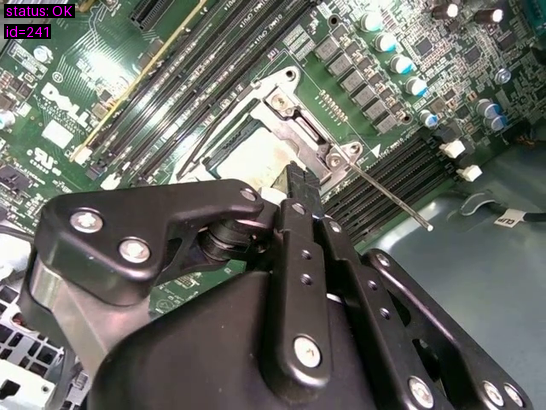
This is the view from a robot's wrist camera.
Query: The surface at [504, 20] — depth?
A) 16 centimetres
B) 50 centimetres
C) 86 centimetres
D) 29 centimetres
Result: A
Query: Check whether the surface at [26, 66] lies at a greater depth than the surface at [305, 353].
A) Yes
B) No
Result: A
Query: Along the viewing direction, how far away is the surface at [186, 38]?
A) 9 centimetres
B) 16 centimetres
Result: B
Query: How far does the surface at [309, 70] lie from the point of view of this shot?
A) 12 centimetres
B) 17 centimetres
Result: B
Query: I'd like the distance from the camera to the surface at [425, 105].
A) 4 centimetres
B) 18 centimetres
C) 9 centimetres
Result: B
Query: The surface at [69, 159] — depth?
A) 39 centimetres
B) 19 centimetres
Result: B
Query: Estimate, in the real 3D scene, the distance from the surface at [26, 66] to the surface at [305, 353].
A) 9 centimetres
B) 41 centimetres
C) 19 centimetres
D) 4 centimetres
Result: C
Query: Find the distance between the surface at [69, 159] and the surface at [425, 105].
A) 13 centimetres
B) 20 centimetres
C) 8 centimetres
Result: B
